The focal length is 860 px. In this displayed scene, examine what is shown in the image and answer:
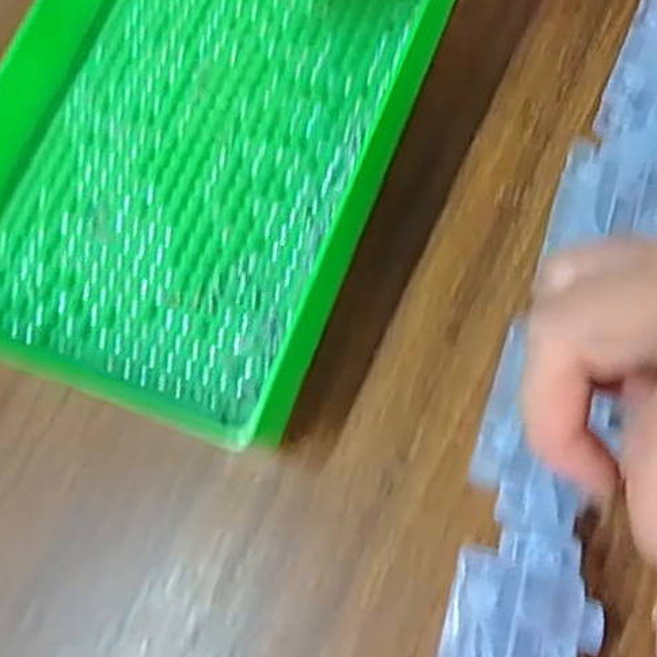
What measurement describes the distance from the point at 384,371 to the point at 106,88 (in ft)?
0.52

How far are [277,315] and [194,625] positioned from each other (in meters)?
0.10

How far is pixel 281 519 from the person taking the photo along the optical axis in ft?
0.96

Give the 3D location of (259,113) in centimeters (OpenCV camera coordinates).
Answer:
(-2.6, -8.3, 32.6)

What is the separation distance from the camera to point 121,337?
0.31 meters

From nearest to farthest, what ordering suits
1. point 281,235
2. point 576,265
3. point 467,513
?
1. point 576,265
2. point 467,513
3. point 281,235

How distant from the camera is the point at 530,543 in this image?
25.6cm

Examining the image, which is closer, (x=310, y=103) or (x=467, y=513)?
(x=467, y=513)

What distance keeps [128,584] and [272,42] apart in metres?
0.20

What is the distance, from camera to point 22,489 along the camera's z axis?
1.040 ft

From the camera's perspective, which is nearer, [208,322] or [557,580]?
[557,580]

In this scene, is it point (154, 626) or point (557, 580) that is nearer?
point (557, 580)

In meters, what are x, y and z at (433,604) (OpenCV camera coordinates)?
(0.033, 0.085, 0.273)

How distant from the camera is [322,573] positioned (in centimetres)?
28.6

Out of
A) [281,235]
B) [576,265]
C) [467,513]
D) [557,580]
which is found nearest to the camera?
[576,265]

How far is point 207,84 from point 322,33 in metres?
0.05

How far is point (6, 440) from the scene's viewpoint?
324 mm

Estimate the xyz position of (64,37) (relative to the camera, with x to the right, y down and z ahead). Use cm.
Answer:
(-10.3, -11.4, 33.8)

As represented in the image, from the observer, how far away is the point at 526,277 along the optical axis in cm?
30.7

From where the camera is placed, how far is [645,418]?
0.18m

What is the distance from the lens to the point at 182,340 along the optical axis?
309mm

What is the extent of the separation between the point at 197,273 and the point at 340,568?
0.376 feet

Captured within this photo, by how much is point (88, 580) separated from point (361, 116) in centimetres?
18.7
